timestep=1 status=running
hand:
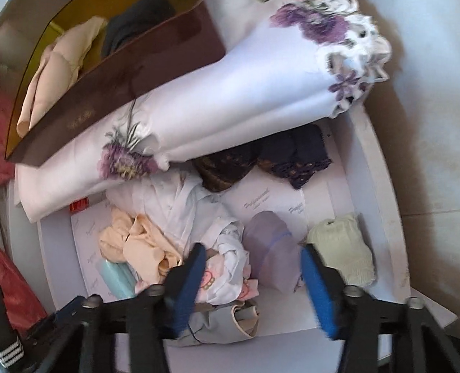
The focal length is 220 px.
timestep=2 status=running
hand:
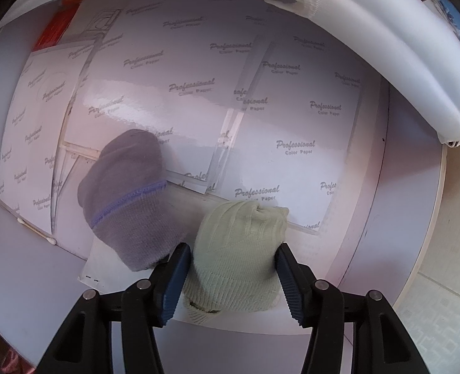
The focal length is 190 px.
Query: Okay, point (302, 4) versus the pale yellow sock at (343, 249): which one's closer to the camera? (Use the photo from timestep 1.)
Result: point (302, 4)
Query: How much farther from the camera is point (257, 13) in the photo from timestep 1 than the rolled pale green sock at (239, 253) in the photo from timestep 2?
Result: 4.4 cm
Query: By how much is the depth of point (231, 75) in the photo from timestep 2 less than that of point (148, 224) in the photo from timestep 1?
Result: 12.6 cm
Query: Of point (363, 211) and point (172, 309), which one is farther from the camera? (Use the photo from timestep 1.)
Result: point (363, 211)
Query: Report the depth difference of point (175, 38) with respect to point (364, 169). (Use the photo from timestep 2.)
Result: approx. -3.1 cm
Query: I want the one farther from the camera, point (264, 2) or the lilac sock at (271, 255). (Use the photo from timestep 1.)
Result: the lilac sock at (271, 255)
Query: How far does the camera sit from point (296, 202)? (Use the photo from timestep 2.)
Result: approx. 15.9 cm
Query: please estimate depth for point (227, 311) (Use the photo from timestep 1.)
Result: approx. 22.9 cm
